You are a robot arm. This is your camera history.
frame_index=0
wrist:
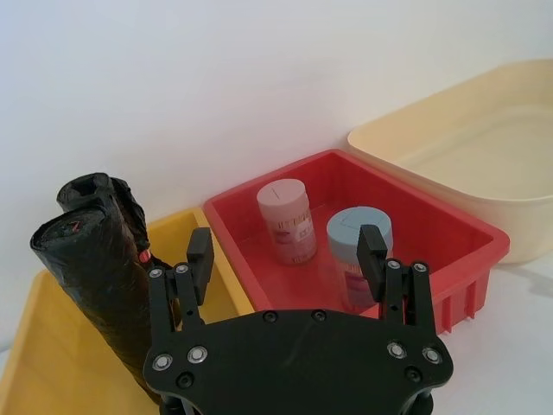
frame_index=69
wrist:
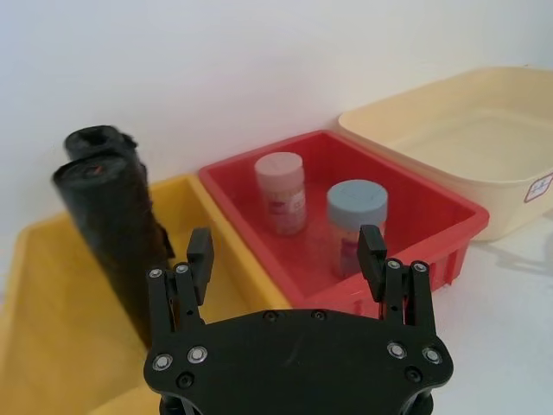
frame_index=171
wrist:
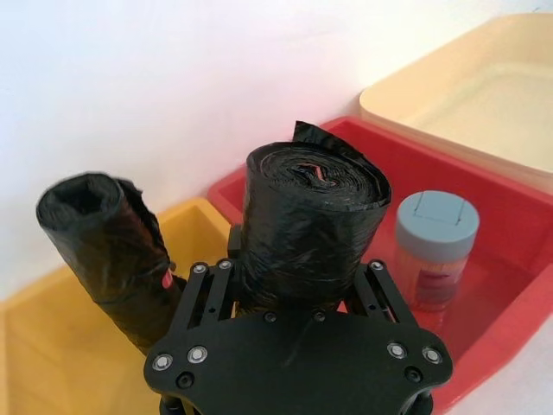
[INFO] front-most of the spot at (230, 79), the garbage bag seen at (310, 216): The garbage bag seen at (310, 216)
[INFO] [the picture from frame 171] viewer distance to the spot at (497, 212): 11 inches
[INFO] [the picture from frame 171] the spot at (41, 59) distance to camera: 8 inches
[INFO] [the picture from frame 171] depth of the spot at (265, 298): 6 inches
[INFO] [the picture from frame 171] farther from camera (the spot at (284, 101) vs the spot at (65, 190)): The spot at (284, 101)
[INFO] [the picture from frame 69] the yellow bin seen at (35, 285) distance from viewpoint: 12 inches
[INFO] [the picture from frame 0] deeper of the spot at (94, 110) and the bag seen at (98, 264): The spot at (94, 110)
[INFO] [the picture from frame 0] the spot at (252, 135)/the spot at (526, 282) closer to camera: The spot at (526, 282)
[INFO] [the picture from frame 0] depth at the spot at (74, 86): 12 inches
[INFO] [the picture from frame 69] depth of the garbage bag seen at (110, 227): 8 inches
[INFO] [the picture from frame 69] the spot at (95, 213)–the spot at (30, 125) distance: 7 inches
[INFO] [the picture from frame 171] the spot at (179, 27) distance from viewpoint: 10 inches
